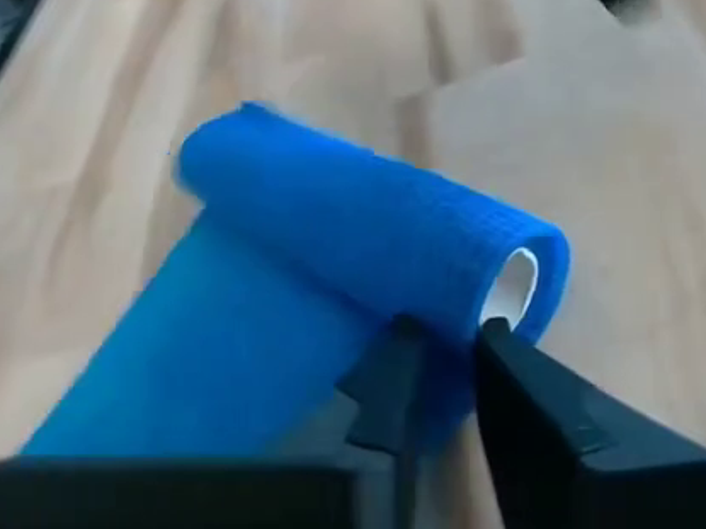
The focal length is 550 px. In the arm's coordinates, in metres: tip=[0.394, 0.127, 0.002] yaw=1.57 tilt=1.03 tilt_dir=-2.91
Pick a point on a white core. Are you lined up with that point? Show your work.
White core: pixel (519, 279)
Going straight down, the gripper lands at: (450, 338)
Error right in the image: about 0.015 m
Error up in the image: about 0.007 m
Image right, in the arm's axes = (cos(yaw), sin(yaw)) = (cos(1.57), sin(1.57)) = (0.001, 1.000)
Image up, in the arm's axes = (-sin(yaw), cos(yaw)) = (-1.000, 0.001)
Move = error right * image right + error up * image up = 0.015 * (0.001, 1.000) + 0.007 * (-1.000, 0.001) = (-0.007, 0.015) m
New position = tip + move = (0.394, 0.127) + (-0.007, 0.015) = (0.387, 0.142) m
Length of the move = sqrt((-0.007)^2 + 0.015^2) = 0.017 m
Lined up (within 0.02 m)? 0.017 < 0.02, so yes
